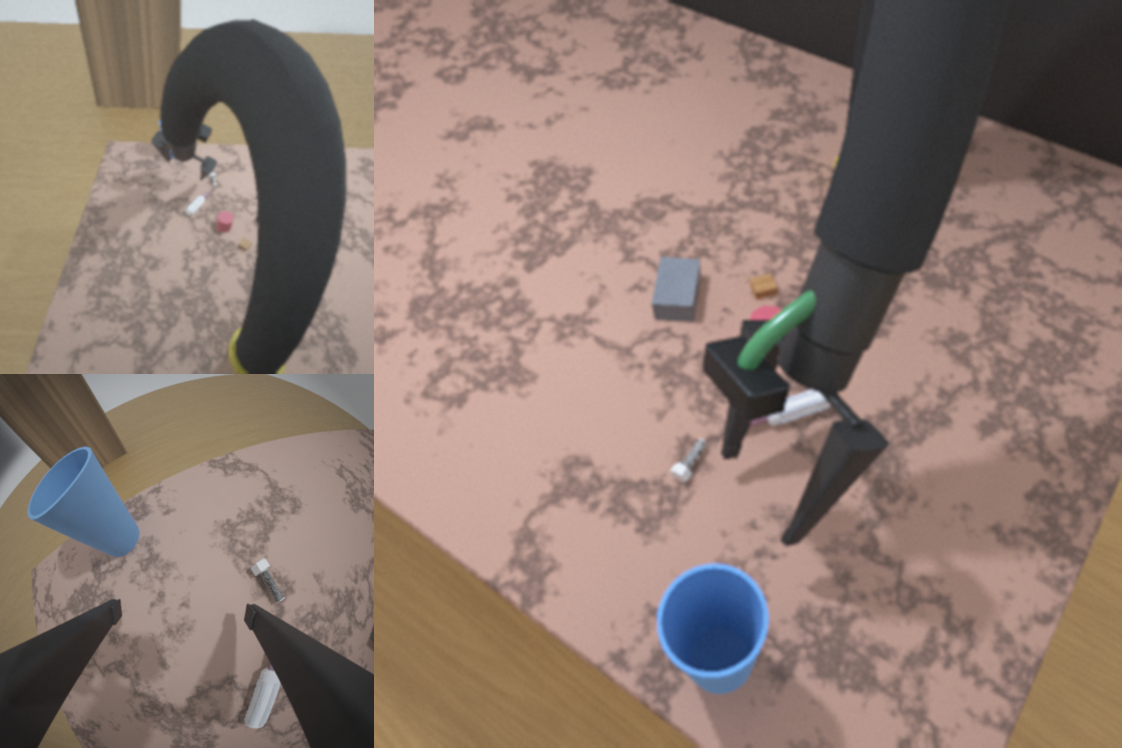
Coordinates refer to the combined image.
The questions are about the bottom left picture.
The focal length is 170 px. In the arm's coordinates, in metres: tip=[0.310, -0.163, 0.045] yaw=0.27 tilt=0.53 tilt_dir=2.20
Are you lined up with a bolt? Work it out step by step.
Bolt: pixel (263, 572)
Where the gripper would land: (191, 612)
Error right in the picture ≈ 0.067 m
Error up in the picture ≈ 0.035 m
Picture right, in the arm's axes = (cos(yaw), sin(yaw)) = (cos(0.27), sin(0.27)) = (0.964, 0.267)
Picture up, in the arm's axes = (-sin(yaw), cos(yaw)) = (-0.267, 0.964)
Move = error right · picture right + error up · picture up = 0.067 · (0.964, 0.267) + 0.035 · (-0.267, 0.964) = (0.055, 0.052) m
Goal = tip + move = (0.310, -0.163) + (0.055, 0.052) = (0.365, -0.111) m
Distance to move = √(0.055² + 0.052²) = 0.076 m
Lined up (within 0.02 m)? 0.076 ≥ 0.02, so no
